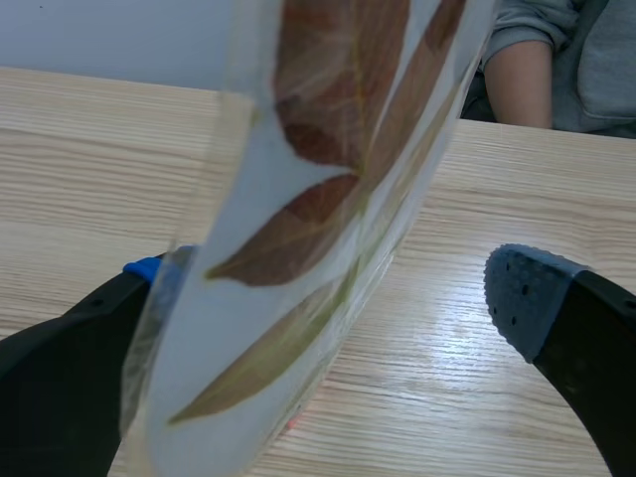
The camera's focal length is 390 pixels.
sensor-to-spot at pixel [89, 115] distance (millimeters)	300
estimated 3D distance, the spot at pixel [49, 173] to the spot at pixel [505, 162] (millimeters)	329
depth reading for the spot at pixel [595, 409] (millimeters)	81
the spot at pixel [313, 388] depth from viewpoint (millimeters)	193
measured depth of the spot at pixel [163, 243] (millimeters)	240
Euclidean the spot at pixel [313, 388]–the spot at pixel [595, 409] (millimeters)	133
